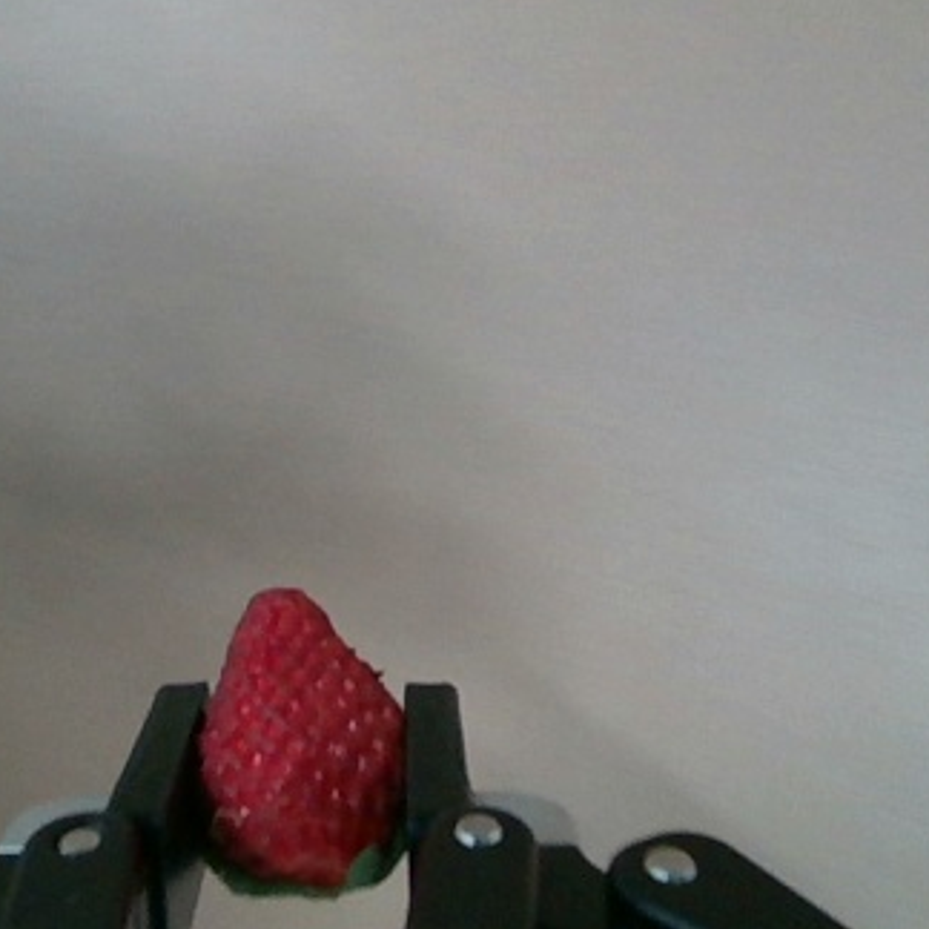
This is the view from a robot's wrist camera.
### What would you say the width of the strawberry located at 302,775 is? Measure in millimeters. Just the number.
26

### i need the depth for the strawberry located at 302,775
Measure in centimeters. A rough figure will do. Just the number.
13

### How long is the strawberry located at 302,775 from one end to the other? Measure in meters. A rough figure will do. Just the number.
0.04

